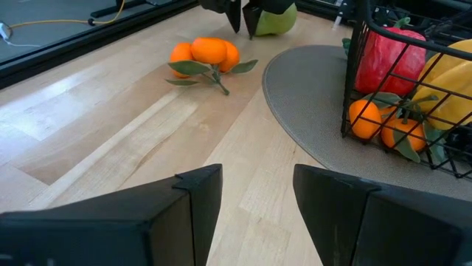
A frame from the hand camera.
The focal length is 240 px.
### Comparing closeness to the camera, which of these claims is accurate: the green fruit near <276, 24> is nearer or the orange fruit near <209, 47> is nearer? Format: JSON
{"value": "the orange fruit is nearer"}

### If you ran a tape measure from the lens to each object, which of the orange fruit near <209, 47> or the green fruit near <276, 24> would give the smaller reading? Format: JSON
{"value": "the orange fruit"}

